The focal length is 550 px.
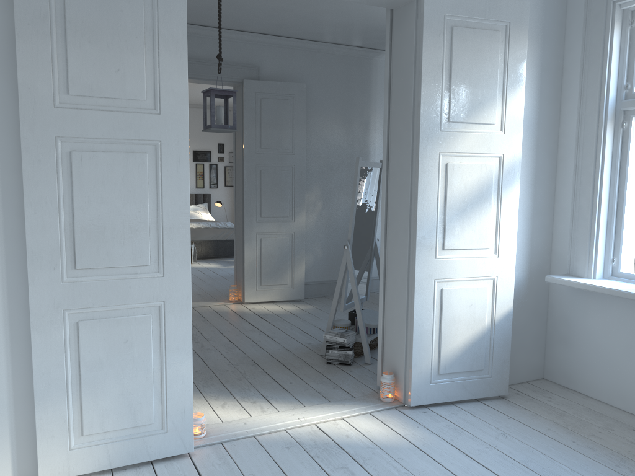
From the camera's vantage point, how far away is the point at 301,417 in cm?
306

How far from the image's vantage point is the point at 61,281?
2.30 meters

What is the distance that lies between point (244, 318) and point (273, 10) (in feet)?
9.29

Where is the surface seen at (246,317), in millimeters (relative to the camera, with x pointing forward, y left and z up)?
(5363, 693, -673)

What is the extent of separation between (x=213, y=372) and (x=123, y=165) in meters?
1.89

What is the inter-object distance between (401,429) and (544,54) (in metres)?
2.44

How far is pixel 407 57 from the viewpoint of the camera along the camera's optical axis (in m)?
3.09

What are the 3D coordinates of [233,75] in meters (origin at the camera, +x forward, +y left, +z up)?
(5.60, 0.86, 1.76)

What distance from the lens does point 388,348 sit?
11.1 ft

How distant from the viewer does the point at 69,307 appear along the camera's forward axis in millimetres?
2324

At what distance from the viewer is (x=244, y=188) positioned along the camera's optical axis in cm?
575

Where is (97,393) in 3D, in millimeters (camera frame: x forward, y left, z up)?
(2413, 965, -640)

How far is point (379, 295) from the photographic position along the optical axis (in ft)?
11.3

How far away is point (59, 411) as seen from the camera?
7.72ft

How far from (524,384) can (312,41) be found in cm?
407

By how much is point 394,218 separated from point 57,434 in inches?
81.4

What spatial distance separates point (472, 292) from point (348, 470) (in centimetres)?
129

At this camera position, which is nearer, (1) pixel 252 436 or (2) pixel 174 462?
(2) pixel 174 462

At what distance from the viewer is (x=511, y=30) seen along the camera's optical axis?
311 centimetres

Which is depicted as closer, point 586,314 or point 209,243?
point 586,314

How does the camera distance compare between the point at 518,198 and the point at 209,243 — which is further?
the point at 209,243

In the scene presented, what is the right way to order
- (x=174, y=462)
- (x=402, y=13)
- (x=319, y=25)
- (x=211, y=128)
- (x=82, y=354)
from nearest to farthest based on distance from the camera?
(x=82, y=354)
(x=174, y=462)
(x=402, y=13)
(x=211, y=128)
(x=319, y=25)

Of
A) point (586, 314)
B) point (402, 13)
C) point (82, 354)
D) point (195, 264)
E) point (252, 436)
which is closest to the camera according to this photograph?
point (82, 354)
